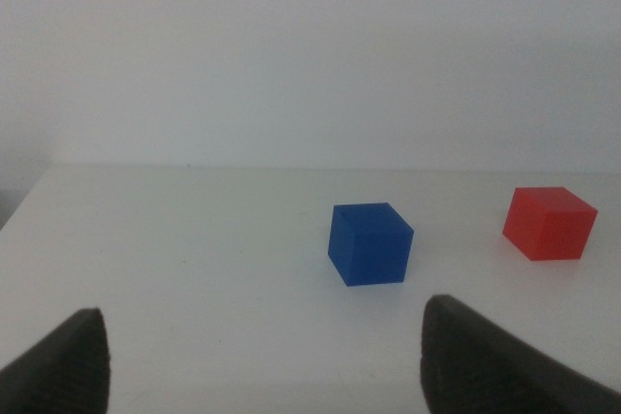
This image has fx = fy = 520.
Q: The red cube at [550, 217] closer than 0.3m to the fingertips? (yes/no)
A: no
Q: What distance lies between the blue cube at [372, 235] and the tips of the gripper, in metres?
A: around 0.313m
